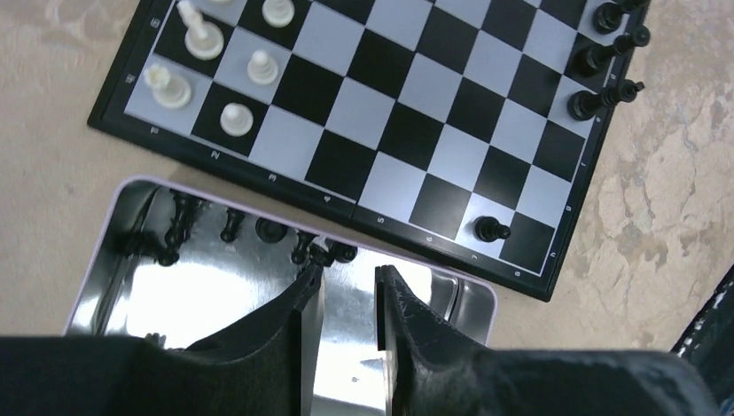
How far does the surface at <539, 190> sit from the surface at <165, 240> in inches? Round it. ~9 inches.
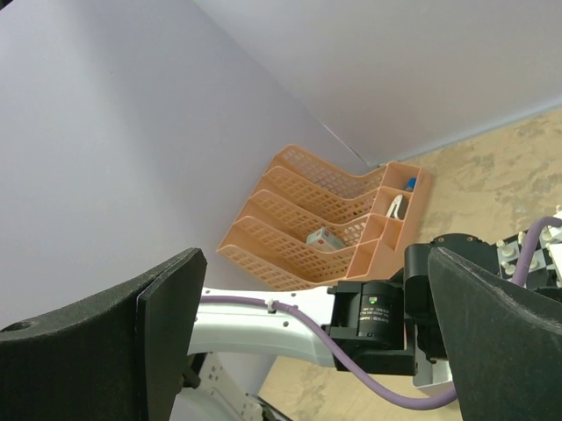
How far does the surface at <454, 333> sit from the surface at <219, 290> in inches? Round it. ~12 inches.
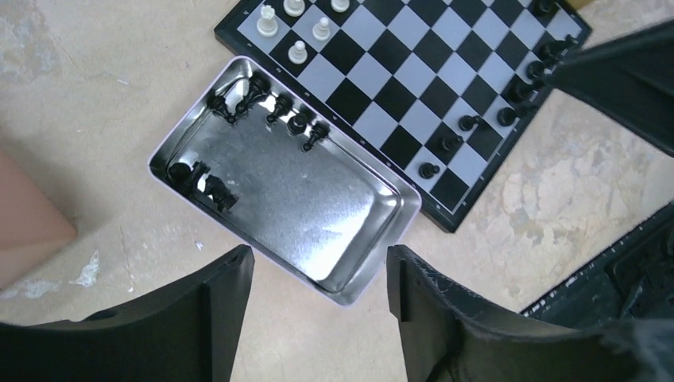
How far does the surface at <259, 141> sit from the surface at <36, 236> in inches? Round it. ~7 inches.
